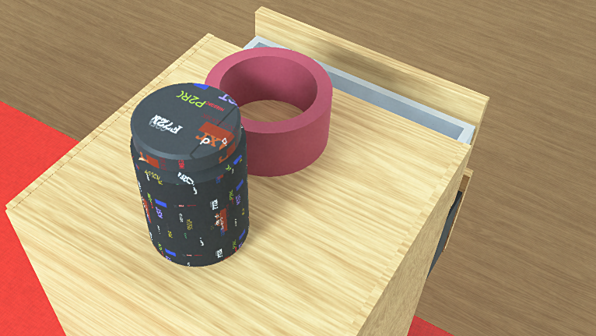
depth reading for point [222, 96]: 0.405 m.
measured depth of the jar @ [191, 172]: 0.383 m.
distance camera to point [401, 125]: 0.555 m.
point [216, 39]-point [351, 235] closer to camera: Point [351, 235].
point [5, 264] vs point [170, 238] closest: Point [170, 238].
